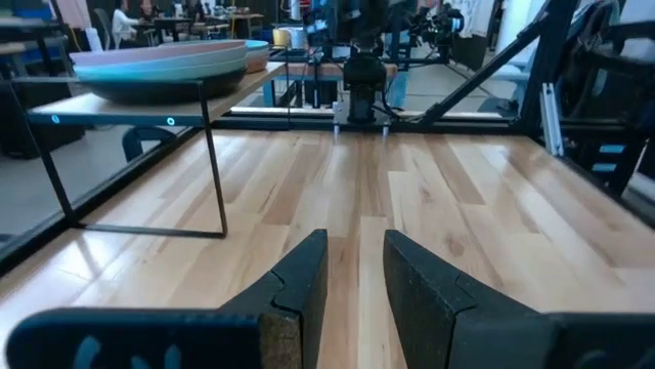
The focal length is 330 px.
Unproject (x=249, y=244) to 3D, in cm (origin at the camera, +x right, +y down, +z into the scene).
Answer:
(-9.5, 6.7, 39.0)

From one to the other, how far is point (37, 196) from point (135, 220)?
2438 mm

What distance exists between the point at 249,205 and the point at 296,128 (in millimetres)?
343

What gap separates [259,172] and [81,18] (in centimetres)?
416.5

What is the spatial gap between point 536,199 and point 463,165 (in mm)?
138

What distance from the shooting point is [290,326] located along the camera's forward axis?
0.154 feet

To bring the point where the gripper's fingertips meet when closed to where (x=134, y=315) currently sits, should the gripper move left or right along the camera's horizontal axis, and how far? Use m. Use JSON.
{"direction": "left", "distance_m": 0.031}

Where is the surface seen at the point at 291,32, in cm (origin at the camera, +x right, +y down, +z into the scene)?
(-24.0, -96.1, 204.8)

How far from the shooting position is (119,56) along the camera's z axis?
32.0cm

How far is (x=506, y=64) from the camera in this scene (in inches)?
26.57

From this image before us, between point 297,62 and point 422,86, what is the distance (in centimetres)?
257.4

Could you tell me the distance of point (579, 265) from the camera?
35.3cm

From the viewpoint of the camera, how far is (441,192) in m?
0.502

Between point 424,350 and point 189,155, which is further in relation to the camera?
point 189,155

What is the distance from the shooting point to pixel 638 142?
699mm

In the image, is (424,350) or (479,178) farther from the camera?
(479,178)

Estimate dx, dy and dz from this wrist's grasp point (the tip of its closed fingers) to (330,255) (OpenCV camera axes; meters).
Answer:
(-0.010, 0.057, 0.261)

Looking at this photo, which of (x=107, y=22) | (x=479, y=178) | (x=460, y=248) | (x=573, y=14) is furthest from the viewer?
(x=107, y=22)

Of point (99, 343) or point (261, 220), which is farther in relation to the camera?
point (261, 220)

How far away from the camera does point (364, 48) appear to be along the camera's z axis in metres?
0.666

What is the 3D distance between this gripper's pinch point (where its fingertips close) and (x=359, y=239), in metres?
0.292

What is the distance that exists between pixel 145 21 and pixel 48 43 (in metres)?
1.714

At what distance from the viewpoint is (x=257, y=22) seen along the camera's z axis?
15.760ft

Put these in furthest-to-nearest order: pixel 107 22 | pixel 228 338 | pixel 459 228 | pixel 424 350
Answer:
pixel 107 22 → pixel 459 228 → pixel 424 350 → pixel 228 338

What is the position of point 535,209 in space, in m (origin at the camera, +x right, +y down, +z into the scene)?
(0.286, 0.031, 0.456)

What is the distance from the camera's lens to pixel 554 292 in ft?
1.047

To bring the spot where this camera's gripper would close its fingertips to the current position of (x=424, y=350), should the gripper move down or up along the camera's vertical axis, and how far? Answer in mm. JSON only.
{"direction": "down", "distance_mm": 18}
